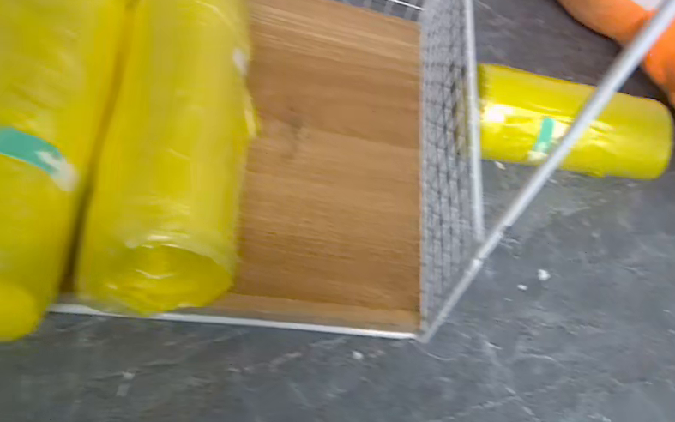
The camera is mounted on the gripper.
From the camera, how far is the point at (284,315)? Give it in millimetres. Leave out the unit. 257
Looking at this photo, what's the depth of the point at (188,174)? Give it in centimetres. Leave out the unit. 21.9
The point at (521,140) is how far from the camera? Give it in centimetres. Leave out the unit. 30.7
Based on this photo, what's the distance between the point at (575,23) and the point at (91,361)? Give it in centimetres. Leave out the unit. 38.2
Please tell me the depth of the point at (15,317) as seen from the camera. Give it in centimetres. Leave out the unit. 21.6
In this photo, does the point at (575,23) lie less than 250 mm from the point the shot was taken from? no
